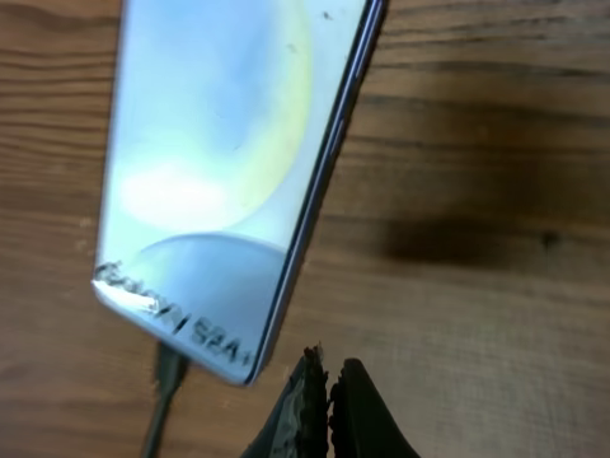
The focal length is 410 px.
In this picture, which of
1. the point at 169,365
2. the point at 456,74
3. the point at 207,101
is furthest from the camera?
the point at 169,365

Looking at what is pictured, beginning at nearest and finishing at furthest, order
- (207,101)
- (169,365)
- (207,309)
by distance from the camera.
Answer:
(207,101), (207,309), (169,365)

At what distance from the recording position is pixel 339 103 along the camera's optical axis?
0.105 m

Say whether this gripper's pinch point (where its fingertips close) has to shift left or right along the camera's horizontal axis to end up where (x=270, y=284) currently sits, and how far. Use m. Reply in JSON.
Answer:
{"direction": "left", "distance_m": 0.019}

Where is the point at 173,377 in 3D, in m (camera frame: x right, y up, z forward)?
(-0.053, -0.060, 0.173)

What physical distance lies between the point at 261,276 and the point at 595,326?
0.094m

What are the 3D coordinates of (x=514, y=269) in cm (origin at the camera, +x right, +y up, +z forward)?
(5.6, -1.1, 10.6)

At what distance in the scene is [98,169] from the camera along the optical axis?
0.158m

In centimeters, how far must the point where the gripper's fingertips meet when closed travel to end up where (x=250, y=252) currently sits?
4.9

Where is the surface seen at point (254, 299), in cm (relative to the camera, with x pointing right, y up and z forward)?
(-1.6, -2.2, 13.2)

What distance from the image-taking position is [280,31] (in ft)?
0.346

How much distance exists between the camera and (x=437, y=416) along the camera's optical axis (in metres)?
0.128

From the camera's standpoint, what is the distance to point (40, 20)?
150mm

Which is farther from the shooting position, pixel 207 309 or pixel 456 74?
pixel 207 309

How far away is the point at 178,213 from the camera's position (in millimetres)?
137

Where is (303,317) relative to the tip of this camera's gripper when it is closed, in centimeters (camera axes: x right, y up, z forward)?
(-0.9, 0.5, 4.4)

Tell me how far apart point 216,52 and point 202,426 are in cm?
14.4

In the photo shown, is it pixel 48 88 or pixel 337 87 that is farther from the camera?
pixel 48 88

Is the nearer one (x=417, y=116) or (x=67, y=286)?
(x=417, y=116)

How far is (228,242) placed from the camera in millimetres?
131

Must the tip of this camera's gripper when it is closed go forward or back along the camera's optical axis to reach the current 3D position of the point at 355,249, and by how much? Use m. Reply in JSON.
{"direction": "forward", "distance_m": 0.029}

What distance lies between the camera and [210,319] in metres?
0.143

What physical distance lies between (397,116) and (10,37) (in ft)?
0.477

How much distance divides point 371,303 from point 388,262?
0.015 meters

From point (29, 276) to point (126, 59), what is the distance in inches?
4.66

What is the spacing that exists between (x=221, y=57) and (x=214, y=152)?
0.086 ft

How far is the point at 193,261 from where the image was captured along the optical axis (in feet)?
0.456
